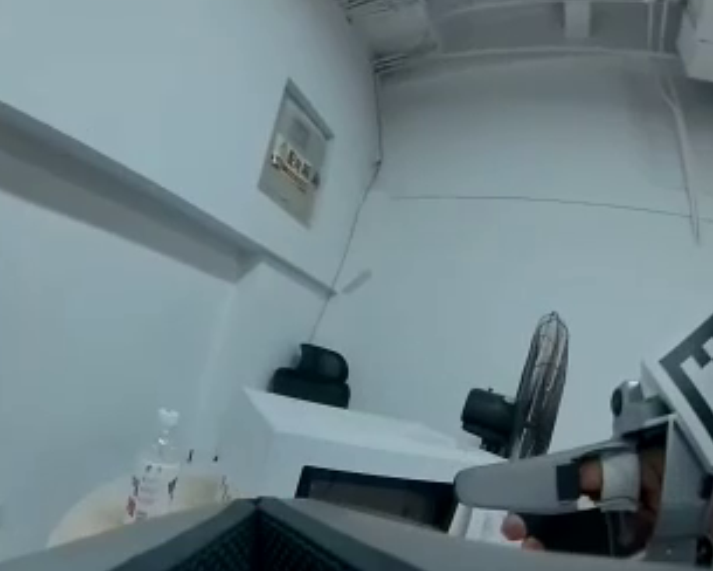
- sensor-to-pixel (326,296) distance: 1985 mm
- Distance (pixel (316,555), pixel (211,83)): 1337 mm
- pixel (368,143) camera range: 2234 mm
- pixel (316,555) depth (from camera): 73 mm
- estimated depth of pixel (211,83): 1067 mm
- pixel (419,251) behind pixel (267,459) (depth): 1624 mm
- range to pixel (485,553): 73 mm
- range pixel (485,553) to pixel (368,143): 2361 mm
